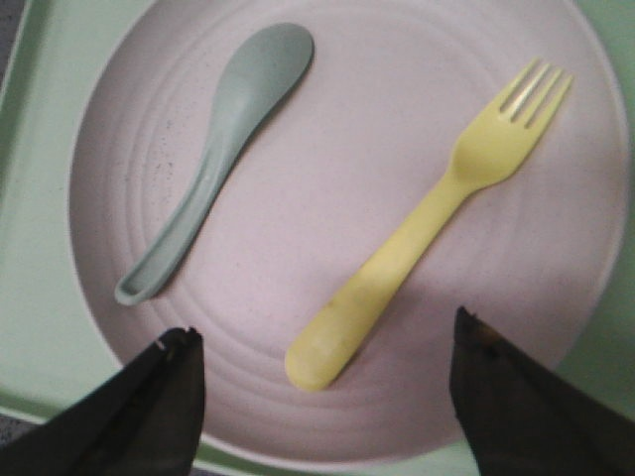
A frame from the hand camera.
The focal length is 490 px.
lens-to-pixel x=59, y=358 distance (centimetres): 24.5
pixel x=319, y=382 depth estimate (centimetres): 19.7
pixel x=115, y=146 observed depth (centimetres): 23.7
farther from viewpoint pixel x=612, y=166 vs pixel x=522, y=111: pixel x=522, y=111
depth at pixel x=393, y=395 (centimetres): 18.7
